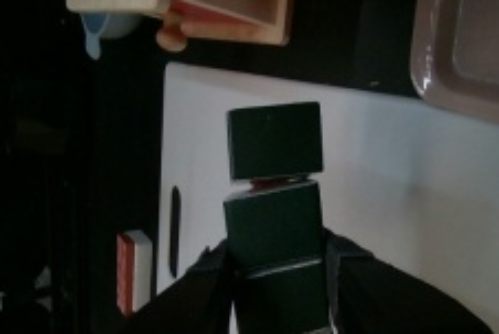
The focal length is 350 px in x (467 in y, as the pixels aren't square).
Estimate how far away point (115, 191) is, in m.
0.479
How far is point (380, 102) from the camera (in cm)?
21.0
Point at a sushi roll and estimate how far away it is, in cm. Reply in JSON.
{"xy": [274, 147], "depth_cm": 13.0}
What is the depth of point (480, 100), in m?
0.168
